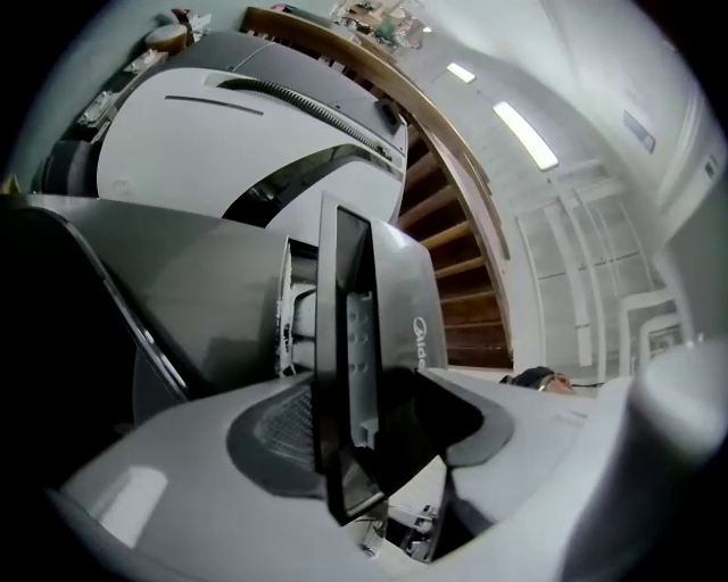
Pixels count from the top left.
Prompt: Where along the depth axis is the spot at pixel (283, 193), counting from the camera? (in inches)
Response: Approximately 12.6 in.

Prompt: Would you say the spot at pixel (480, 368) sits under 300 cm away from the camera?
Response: Yes.

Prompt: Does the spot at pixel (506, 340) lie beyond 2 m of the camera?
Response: No.

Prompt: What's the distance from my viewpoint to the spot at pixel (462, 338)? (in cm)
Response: Approximately 151.3 cm.

